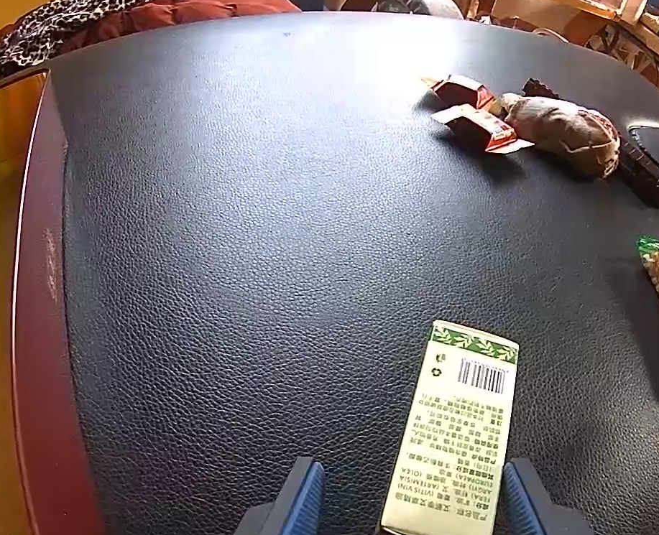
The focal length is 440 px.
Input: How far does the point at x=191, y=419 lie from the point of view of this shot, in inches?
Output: roughly 5.7 inches
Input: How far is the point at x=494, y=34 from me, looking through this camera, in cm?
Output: roughly 45.9 centimetres
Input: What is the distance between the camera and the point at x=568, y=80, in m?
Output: roughly 0.409 metres
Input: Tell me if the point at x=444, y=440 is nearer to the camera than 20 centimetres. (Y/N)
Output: Y
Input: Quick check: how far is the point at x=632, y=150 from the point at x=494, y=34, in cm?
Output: roughly 26.3 centimetres
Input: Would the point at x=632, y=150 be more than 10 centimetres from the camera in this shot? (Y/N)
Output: Y
